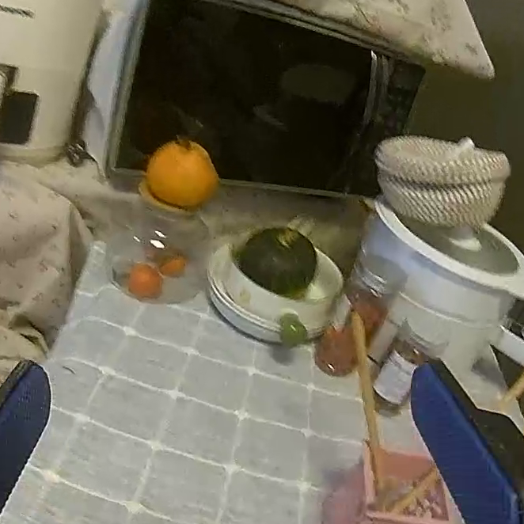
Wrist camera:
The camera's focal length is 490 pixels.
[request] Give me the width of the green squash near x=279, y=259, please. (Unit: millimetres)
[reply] 95
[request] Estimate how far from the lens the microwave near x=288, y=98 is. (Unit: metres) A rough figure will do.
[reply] 0.65
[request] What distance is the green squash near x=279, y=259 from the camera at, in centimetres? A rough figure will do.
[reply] 59
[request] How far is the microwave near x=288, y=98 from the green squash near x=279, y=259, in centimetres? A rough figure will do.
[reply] 23
